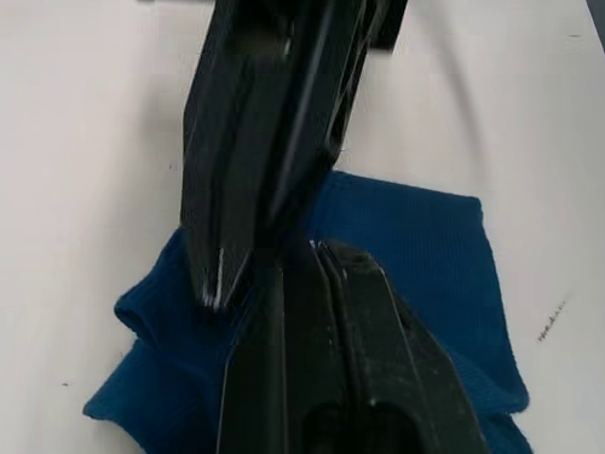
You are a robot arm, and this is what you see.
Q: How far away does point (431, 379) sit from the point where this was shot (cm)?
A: Approx. 6.2 cm.
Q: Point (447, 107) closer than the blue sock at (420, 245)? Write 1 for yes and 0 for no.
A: 0
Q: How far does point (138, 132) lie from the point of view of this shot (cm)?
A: Approx. 18.7 cm.
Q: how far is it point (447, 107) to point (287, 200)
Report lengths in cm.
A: Approx. 12.6 cm.
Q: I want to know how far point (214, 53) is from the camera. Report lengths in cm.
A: Approx. 9.5 cm.
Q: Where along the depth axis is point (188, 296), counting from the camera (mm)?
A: Approx. 110 mm.
